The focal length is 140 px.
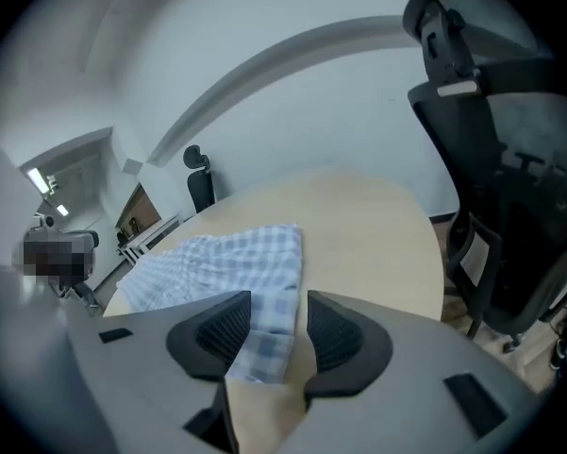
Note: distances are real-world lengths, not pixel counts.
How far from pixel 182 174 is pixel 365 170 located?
1.727 meters

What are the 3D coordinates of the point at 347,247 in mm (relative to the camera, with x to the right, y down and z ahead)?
(76, 25, 163)

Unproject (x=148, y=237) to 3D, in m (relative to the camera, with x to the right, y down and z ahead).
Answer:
(-1.265, 0.113, 1.034)

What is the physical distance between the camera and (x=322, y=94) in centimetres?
66.8

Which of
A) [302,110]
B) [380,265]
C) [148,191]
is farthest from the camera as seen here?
[148,191]

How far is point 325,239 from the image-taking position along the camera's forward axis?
0.190 metres

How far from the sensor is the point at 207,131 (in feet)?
3.187

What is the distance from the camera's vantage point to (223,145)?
1017 mm

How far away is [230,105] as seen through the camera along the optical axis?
815mm

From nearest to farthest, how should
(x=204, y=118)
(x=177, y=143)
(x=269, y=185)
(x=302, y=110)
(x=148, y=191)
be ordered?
(x=269, y=185), (x=302, y=110), (x=204, y=118), (x=177, y=143), (x=148, y=191)

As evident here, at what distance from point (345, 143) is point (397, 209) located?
830 mm

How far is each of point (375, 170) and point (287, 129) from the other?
662 millimetres

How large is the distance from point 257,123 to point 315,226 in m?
0.999

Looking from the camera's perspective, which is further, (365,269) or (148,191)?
(148,191)

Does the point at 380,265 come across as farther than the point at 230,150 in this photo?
No

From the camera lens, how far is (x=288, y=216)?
290 millimetres

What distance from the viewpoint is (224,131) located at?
948 millimetres

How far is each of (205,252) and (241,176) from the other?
1029mm

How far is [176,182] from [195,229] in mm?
1398

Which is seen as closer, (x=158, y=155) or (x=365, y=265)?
(x=365, y=265)

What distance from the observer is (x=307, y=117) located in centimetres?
77.4

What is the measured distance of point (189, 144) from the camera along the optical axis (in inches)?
42.38

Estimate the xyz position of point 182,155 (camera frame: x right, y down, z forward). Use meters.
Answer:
(-1.020, -0.723, 1.159)
